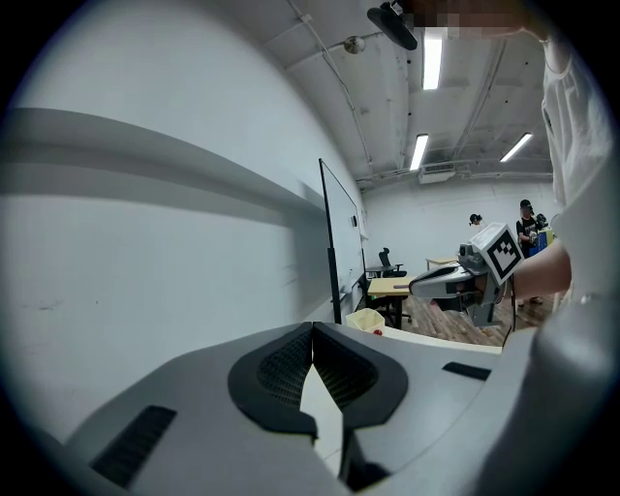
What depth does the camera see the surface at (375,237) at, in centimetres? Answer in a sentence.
The surface at (375,237) has a depth from the camera of 433.4 centimetres.

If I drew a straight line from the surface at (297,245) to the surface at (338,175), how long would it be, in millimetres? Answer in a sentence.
The 3D distance between the surface at (297,245) and the surface at (338,175) comes to 1528 millimetres.

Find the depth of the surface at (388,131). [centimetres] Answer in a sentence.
The estimated depth of the surface at (388,131) from the camera is 218.4 centimetres.

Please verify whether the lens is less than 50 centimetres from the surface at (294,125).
no

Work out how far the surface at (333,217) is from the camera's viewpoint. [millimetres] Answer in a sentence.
The surface at (333,217) has a depth from the camera of 888 millimetres.

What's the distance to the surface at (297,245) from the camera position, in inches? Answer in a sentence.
The z-distance from the camera to the surface at (297,245) is 42.5 inches.

